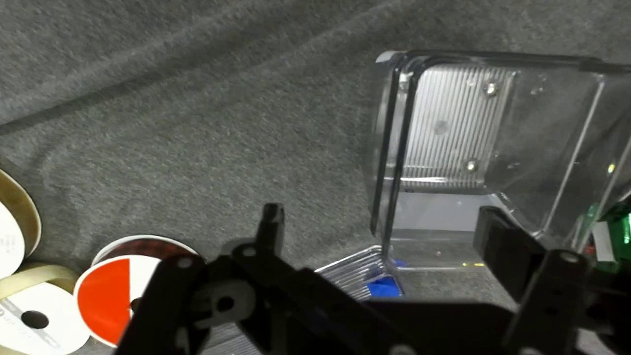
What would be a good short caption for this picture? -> Robot gripper over a grey cloth
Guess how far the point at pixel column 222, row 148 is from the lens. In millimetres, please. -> Around 258 mm
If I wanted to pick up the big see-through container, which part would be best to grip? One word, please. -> Rim
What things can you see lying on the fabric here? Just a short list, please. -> Ribbon spools and clear plastic containers
